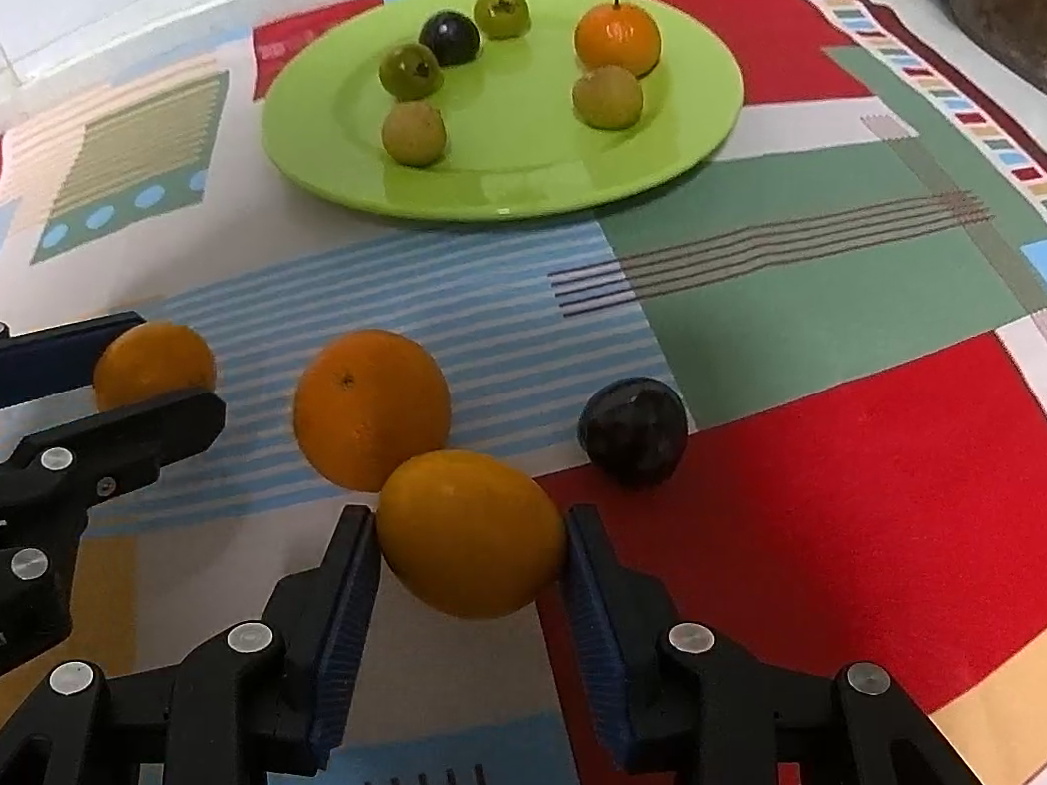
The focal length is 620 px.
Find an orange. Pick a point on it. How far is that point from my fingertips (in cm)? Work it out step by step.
Where the fingertips would meet: at (473, 526), depth ~ 12.9 cm
Orange: at (372, 401), depth ~ 14.3 cm
Forward = object depth - fingertip depth = 14.3 - 12.9 = 1.4 cm
Right of the fingertips ~ -2.4 cm
Down from the fingertips ~ -2.6 cm
Total distance = sqrt(forward**2 + right**2 + down**2) = sqrt(1.4**2 + (-2.4)**2 + (-2.6)**2) = 3.8 cm
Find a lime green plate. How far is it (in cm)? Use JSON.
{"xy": [522, 154], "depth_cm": 23.8}
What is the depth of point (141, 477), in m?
0.120
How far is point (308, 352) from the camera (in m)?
0.198
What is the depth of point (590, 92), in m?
0.230
